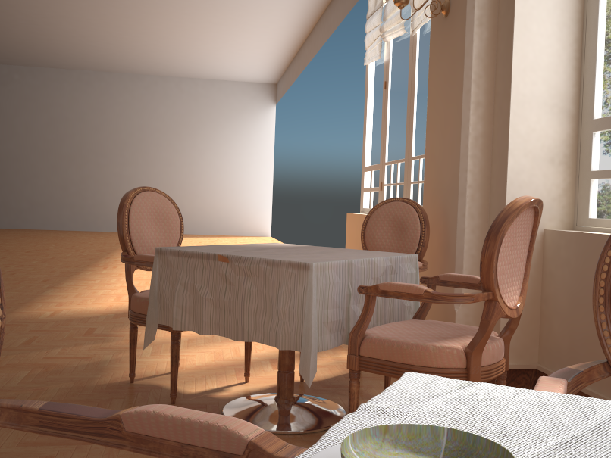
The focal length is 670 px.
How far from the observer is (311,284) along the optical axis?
7.34 ft

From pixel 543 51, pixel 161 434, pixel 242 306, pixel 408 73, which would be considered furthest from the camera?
pixel 408 73

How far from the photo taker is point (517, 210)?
6.91ft

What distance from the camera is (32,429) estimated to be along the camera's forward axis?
83cm

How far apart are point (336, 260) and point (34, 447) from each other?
123 cm

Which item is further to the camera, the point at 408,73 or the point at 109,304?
the point at 408,73

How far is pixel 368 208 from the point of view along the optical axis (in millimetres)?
7130

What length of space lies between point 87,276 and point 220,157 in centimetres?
1028

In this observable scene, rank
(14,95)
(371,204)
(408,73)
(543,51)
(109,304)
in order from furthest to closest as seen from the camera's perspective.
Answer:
(14,95), (371,204), (408,73), (109,304), (543,51)

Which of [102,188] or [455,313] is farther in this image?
[102,188]

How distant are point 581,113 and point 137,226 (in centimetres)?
216

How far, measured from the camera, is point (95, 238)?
46.7 ft

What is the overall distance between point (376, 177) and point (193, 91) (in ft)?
37.1

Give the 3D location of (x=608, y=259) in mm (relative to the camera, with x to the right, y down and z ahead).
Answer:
(528, 53, 1163)

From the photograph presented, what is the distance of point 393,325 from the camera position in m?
2.52

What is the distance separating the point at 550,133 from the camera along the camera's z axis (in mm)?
3149

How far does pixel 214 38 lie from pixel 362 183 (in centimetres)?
674

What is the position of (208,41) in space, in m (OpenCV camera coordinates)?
(-1.89, -3.68, 13.14)

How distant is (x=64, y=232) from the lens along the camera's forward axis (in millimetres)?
16130

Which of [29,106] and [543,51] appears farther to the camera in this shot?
[29,106]

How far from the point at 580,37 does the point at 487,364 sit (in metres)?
1.79

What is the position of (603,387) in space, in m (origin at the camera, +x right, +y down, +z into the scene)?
(1.19, 0.63, 2.67)

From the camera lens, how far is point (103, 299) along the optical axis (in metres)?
5.75
